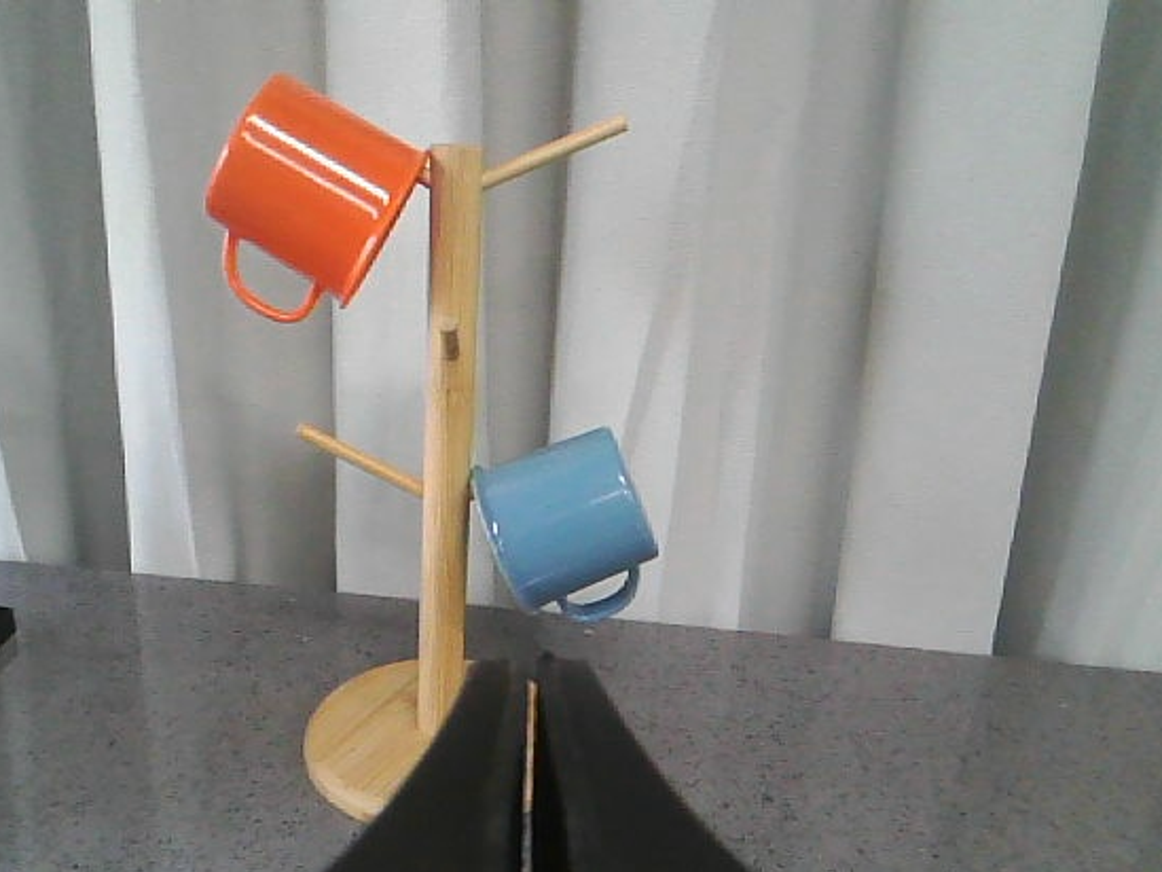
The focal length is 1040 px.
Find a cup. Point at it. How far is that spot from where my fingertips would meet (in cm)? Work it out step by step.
Where the fingertips would meet: pixel (553, 769), depth ≈ 11.7 cm
Cup: pixel (310, 185), depth ≈ 41.5 cm
Forward = object depth − fingertip depth = 41.5 − 11.7 = 29.8 cm
Right of the fingertips ≈ -8.9 cm
Down from the fingertips ≈ -15.0 cm
Total distance = √(forward² + right² + down²) = √(29.8² + (-8.9)² + (-15.0)²) = 34.5 cm
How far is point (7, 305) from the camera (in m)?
0.64
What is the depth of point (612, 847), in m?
0.08
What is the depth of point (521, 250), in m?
0.61
